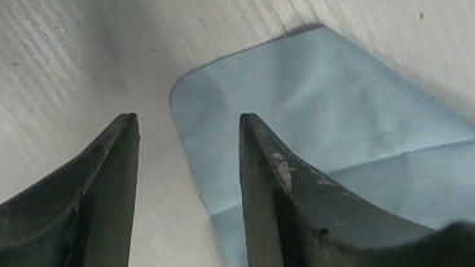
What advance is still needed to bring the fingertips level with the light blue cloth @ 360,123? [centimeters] 1.1
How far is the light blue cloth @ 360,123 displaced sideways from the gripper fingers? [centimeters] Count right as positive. 5.9
